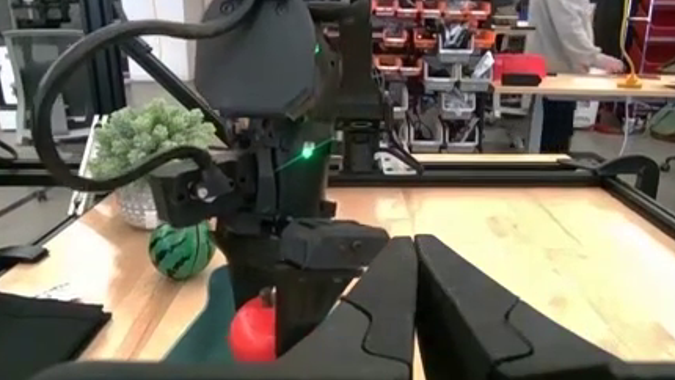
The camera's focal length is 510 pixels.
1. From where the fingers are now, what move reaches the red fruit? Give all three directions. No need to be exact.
Left: 8 cm, down: 17 cm and forward: 19 cm
